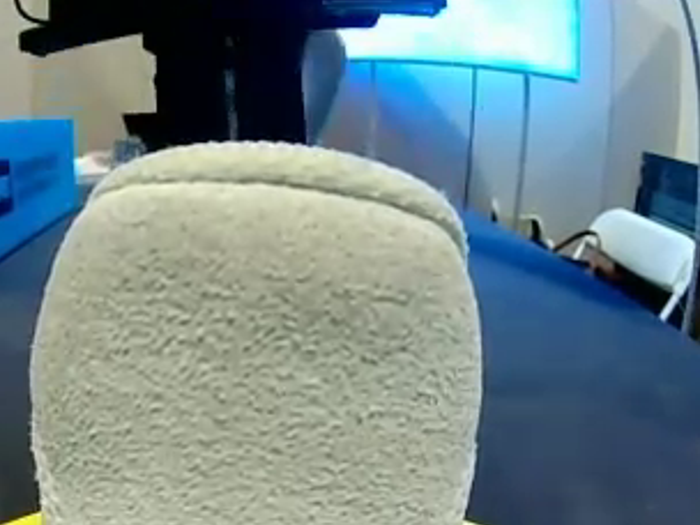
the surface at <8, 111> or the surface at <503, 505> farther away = the surface at <8, 111>
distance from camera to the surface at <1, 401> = 18 cm
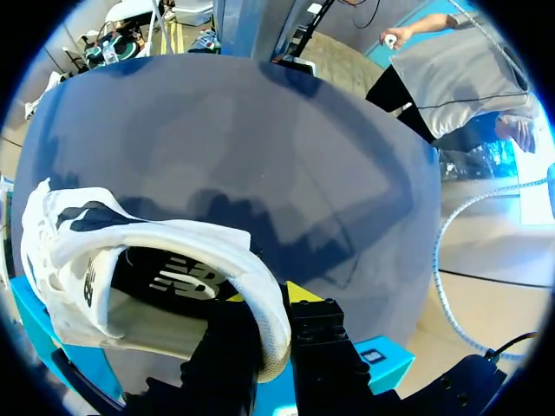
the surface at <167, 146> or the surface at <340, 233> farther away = the surface at <340, 233>
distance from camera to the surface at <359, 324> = 36 cm
